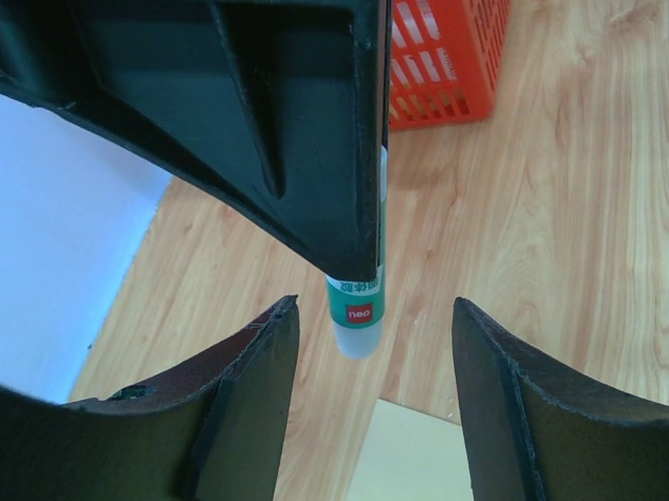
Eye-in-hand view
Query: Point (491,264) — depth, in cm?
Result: Around 37.0 centimetres
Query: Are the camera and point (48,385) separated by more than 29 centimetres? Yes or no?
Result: Yes
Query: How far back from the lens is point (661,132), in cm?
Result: Around 33.9 centimetres
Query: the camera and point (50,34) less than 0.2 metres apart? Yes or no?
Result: Yes
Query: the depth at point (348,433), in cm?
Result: Around 37.6 centimetres
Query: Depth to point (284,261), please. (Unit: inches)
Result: Around 19.7 inches
